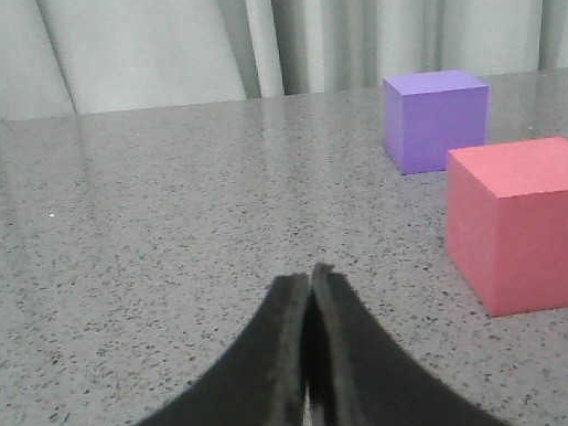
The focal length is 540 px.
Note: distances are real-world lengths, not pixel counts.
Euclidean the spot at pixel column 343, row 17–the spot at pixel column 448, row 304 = 45.4 centimeters
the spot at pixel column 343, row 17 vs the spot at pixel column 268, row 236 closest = the spot at pixel column 268, row 236
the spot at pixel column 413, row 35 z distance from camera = 61.3 centimeters
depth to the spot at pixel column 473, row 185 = 23.9 centimeters
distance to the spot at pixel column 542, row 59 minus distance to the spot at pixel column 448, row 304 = 39.3 centimeters
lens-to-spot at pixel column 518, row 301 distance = 23.7 centimeters
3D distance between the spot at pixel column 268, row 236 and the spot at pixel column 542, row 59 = 49.7 centimeters
